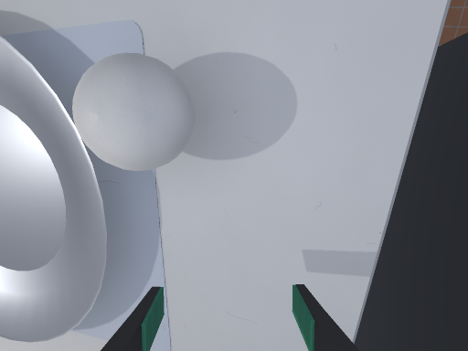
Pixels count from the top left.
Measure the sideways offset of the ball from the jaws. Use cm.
Maybe 4.1cm to the left.
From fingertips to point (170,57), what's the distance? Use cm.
Around 14.2cm to point (170,57).
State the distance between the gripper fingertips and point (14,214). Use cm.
That's about 21.3cm.
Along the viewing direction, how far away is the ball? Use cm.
Somewhere near 11.5cm.
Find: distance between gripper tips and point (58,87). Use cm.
My estimate: 18.4cm.
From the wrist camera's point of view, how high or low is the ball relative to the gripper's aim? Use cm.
Approximately 9.0cm up.
